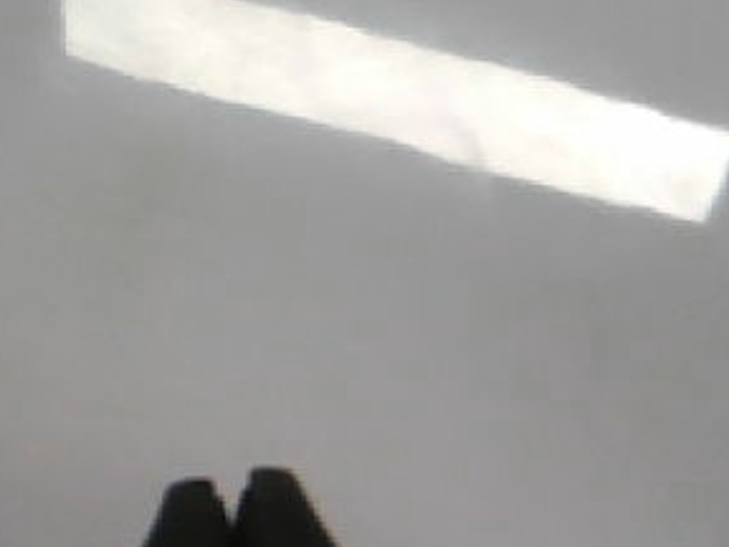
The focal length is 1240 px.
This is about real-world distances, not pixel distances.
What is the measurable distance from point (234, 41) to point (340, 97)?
2.2 cm

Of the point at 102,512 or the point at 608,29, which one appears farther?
the point at 608,29

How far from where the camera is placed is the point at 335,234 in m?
0.215

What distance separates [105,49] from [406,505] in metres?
0.095

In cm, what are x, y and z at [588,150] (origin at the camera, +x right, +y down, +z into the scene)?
(4.0, -2.2, 22.9)

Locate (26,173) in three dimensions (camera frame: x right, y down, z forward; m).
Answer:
(-0.058, -0.017, 0.208)

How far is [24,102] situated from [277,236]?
50mm

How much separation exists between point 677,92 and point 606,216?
0.030m

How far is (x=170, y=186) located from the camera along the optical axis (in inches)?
8.33

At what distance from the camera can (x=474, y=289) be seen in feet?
0.710

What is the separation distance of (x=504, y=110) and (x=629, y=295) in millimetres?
39

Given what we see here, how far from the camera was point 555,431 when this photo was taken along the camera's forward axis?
21.1cm

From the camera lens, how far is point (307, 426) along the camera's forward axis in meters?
0.203

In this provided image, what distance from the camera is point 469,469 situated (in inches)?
8.11

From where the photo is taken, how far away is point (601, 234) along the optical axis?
0.737ft

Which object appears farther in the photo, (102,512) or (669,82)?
(669,82)

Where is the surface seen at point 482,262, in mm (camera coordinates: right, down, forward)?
(20, -2, 218)

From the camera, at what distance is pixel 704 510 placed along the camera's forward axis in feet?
0.691

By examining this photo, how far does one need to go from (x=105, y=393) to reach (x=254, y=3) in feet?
0.255

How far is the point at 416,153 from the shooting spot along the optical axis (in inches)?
8.75
